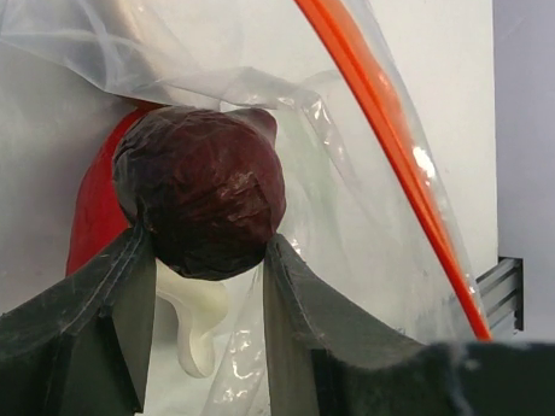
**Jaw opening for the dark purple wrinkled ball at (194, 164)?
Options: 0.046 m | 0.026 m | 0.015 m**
0.046 m

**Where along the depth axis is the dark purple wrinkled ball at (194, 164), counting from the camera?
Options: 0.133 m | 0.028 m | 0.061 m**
0.133 m

